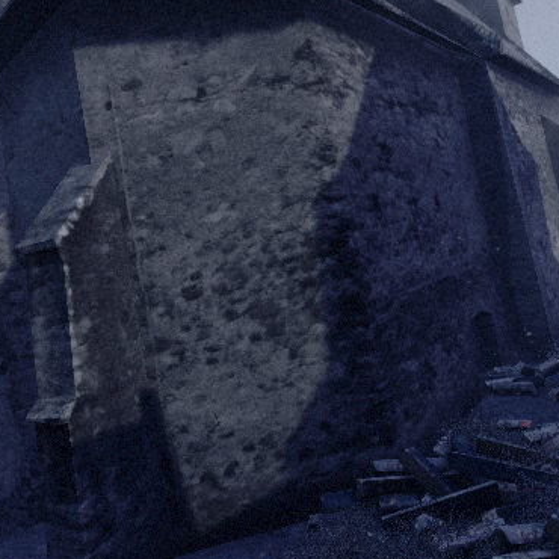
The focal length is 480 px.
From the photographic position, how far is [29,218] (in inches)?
307

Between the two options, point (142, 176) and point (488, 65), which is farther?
point (488, 65)

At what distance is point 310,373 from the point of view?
674cm

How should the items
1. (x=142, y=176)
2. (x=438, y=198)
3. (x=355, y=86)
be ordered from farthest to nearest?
1. (x=438, y=198)
2. (x=355, y=86)
3. (x=142, y=176)

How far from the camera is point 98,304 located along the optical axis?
584 cm

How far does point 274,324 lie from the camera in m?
6.65

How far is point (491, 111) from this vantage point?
10.7m

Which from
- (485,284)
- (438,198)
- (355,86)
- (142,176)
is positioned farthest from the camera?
(485,284)

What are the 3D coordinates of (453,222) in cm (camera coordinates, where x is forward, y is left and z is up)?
(955, -347, 118)

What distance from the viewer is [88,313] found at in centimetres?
570

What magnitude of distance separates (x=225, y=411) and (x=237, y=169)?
10.5 feet

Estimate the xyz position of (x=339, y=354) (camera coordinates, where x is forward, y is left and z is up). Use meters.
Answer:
(6.77, -0.81, -0.96)

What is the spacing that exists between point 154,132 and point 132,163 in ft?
1.74

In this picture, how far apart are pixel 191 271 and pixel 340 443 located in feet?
9.92

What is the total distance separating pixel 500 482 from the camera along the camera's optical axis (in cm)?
636

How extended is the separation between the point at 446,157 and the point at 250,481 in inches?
276

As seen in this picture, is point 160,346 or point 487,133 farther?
point 487,133

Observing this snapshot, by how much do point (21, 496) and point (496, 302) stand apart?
9.69 m

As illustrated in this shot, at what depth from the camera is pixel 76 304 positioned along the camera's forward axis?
18.2 feet

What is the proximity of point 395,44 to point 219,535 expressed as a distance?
27.5ft

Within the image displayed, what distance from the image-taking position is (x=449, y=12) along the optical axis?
10.7m

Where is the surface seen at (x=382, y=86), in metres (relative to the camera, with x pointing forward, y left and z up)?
(8.01, -1.81, 3.38)

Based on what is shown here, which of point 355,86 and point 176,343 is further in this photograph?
point 355,86
